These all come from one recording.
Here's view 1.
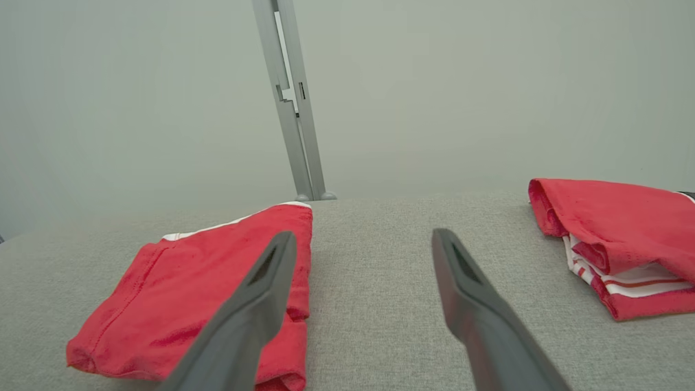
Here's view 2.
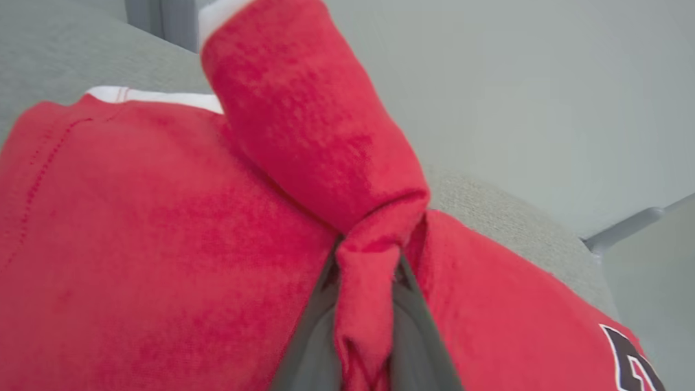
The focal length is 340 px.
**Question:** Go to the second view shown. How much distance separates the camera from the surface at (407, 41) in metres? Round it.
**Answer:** 0.51 m

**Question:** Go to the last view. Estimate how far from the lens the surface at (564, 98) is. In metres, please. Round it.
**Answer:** 0.53 m

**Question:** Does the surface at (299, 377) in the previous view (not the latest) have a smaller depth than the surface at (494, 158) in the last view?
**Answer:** yes

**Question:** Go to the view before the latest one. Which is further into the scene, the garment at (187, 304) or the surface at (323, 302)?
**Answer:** the surface at (323, 302)

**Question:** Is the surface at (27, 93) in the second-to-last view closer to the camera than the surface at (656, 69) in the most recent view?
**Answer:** no

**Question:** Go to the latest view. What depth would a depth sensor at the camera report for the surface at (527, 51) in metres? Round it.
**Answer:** 0.49 m

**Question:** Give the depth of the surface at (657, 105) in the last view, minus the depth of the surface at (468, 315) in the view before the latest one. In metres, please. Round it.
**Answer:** 0.43 m

